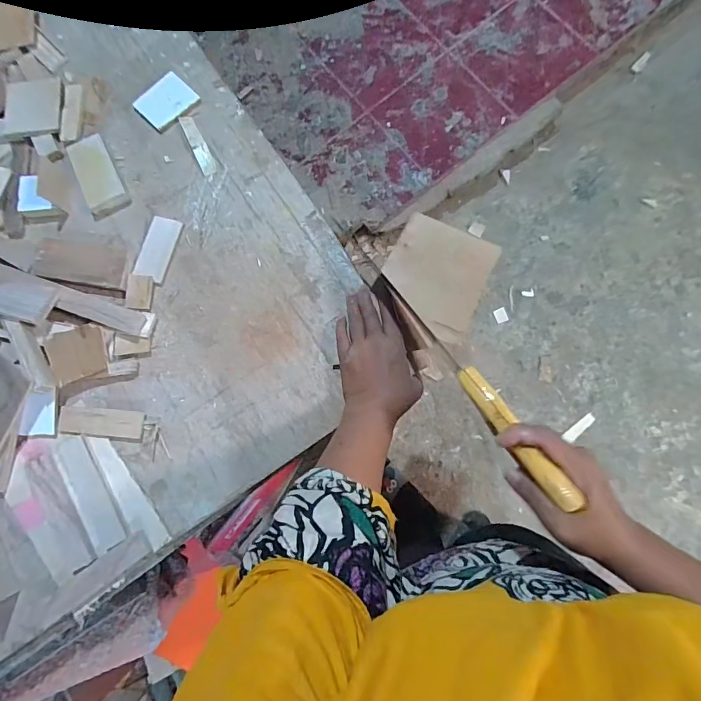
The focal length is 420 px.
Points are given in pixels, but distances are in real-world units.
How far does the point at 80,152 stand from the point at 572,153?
4.162 feet

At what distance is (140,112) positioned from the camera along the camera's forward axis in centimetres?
58.6

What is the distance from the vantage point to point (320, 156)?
1.192m

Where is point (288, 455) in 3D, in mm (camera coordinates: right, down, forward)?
(-73, 125, 506)

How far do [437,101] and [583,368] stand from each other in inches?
33.12

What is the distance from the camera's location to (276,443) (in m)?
0.509

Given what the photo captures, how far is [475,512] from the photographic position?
113.5 cm

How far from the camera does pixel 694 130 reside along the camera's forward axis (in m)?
1.247

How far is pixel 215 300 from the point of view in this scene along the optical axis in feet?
1.788

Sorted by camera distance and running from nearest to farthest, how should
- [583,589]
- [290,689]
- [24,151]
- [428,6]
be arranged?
[290,689] < [583,589] < [24,151] < [428,6]

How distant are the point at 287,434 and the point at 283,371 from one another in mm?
76

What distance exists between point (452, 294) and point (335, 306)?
14.6 cm

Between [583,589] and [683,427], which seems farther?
[683,427]

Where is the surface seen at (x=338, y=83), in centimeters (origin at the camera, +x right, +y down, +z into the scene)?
(-3.5, -76.8, 122.2)

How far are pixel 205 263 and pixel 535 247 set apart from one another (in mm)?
1008

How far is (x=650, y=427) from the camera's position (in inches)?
43.98

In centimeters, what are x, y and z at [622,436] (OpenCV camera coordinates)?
(72.2, 22.8, 112.6)

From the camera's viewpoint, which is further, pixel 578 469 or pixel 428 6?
pixel 428 6

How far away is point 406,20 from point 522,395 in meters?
1.124

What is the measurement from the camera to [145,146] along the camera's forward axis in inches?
22.98

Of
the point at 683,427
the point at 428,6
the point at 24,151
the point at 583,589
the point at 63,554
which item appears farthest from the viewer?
the point at 428,6

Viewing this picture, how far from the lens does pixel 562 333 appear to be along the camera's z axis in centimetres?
118.5
